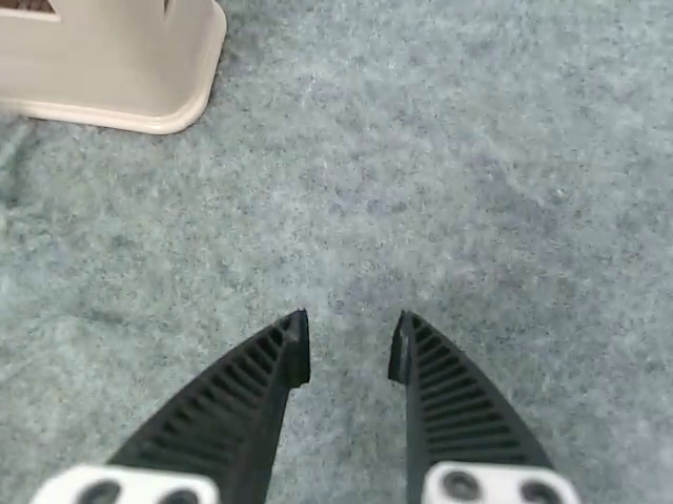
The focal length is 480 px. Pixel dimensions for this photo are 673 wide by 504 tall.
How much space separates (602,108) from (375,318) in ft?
0.43

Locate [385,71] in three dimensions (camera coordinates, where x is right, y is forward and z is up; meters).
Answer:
(0.023, 0.209, 0.076)

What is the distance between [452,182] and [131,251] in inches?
5.02

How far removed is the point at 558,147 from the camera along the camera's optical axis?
0.20m

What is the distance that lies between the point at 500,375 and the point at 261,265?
0.307 ft

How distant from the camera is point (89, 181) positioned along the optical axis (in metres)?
0.19

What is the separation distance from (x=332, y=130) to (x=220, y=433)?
141mm

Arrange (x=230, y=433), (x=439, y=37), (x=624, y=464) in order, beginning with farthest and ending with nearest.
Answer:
(x=439, y=37) > (x=624, y=464) > (x=230, y=433)

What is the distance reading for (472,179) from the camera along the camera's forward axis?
19.1cm

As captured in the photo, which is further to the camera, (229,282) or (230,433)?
(229,282)

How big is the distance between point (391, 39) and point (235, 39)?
2.77 inches

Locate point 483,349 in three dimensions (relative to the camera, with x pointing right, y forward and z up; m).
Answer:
(0.053, 0.169, -0.036)

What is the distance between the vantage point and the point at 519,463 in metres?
0.08

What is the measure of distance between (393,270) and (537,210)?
0.203 ft

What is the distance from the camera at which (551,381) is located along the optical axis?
16.5 cm

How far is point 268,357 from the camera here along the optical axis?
11.3 centimetres

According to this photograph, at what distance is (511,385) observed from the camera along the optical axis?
0.540 ft

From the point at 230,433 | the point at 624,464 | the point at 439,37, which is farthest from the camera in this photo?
the point at 439,37

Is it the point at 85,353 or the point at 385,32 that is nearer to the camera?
the point at 85,353

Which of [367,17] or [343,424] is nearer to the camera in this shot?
[343,424]

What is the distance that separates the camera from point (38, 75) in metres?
0.17

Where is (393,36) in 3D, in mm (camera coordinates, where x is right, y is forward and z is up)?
(28, 216, 95)

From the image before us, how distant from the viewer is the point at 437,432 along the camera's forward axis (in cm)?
9.0
